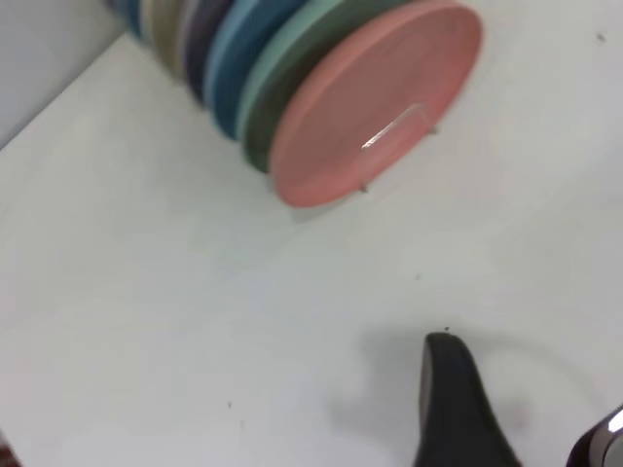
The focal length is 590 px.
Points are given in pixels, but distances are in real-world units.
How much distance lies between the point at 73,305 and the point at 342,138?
32.2 cm

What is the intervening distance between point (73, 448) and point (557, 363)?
1.507 ft

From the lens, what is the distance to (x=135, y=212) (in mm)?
598

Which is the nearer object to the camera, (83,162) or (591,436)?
(591,436)

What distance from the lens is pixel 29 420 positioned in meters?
0.599

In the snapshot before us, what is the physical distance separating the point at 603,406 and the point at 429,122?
0.283 metres

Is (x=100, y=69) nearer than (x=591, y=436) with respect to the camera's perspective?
No

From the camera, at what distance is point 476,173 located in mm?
541

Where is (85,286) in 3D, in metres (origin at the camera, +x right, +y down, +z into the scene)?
(-0.233, 0.046, 0.601)

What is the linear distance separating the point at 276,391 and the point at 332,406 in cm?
5.4

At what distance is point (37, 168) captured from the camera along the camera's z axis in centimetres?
62.3

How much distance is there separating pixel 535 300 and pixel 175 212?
0.346m

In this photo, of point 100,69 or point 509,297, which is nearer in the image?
point 509,297

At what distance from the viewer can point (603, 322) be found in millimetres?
511

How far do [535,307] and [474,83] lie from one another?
0.209 metres

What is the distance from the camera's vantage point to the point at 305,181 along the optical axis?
50.2cm

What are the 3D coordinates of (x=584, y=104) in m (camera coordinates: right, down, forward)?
(0.234, -0.120, 0.529)

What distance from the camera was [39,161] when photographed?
24.56 inches

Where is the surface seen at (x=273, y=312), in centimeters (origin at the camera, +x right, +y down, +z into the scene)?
(-4.3, 6.9, 56.4)

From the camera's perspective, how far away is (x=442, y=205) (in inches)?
21.40

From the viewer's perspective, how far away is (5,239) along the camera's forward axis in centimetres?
62.2
